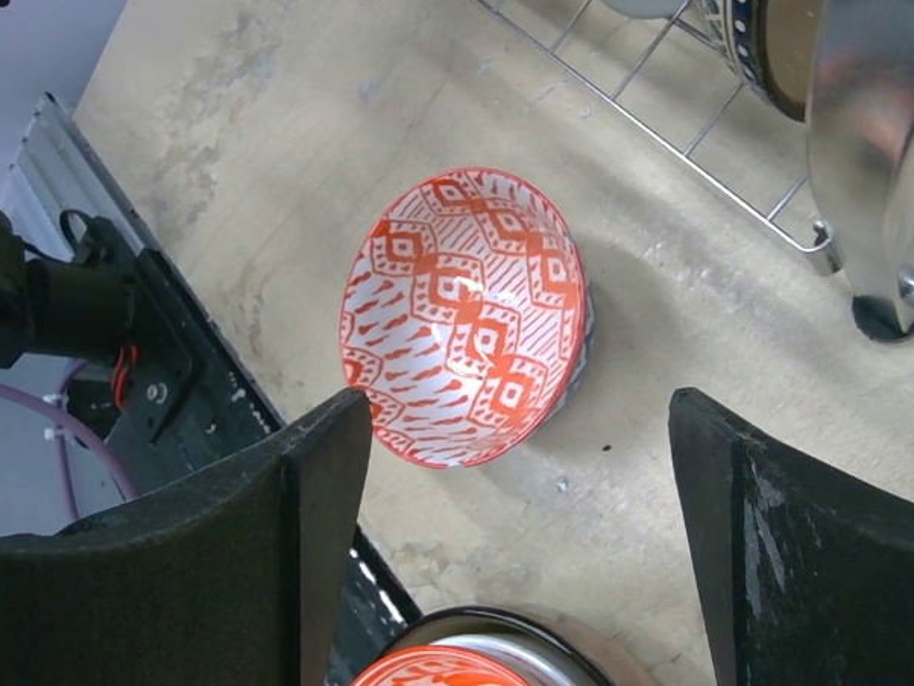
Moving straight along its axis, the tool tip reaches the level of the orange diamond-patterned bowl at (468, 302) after 119 millimeters.
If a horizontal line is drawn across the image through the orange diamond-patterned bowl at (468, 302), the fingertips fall below it.
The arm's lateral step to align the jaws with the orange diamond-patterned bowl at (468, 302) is 26 millimeters to the left.
